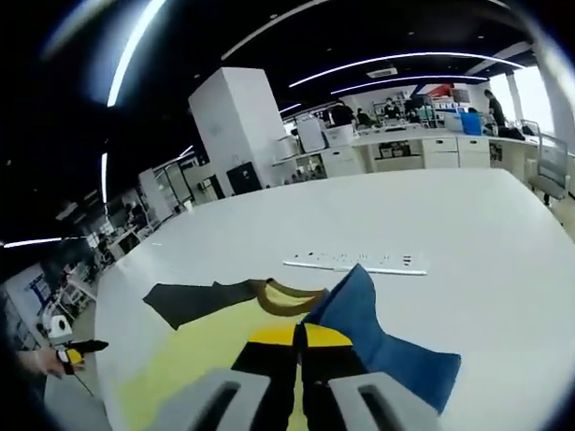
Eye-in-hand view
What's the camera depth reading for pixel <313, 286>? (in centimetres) Around 32.1 centimetres.
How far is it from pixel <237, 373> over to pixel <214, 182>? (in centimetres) Around 376.2 centimetres.
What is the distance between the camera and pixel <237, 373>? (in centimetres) Around 5.0 centimetres.
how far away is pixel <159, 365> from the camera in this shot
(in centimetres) Around 22.3 centimetres.
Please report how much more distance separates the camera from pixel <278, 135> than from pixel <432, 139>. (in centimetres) Around 154.8 centimetres.
